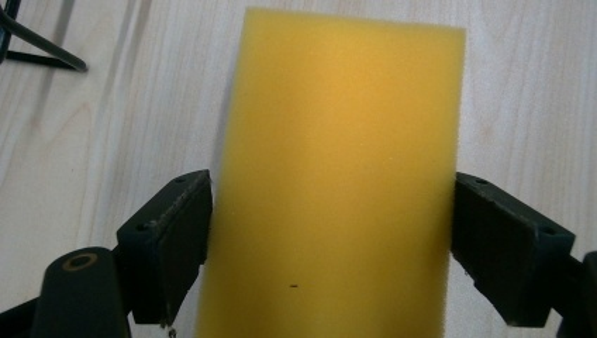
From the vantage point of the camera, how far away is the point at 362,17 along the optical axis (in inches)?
5.18

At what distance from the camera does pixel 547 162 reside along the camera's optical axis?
0.402 feet

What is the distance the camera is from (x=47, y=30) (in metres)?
0.136

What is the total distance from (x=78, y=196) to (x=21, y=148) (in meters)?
0.033

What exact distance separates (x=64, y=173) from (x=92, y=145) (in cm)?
1.7

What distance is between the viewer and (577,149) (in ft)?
0.402

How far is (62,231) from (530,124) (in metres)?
0.198

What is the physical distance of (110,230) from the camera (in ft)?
0.410

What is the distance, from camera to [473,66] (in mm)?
127

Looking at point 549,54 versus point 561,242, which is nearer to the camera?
point 561,242

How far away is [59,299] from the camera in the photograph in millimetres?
52

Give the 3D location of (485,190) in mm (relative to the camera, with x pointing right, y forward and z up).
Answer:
(49, 80, -6)

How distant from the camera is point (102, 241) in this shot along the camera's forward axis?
12.5 cm

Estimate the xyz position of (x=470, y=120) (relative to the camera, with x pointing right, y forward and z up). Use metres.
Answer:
(0.071, 0.125, 0.020)

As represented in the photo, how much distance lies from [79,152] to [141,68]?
4.5 centimetres

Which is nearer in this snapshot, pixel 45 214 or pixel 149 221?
pixel 149 221
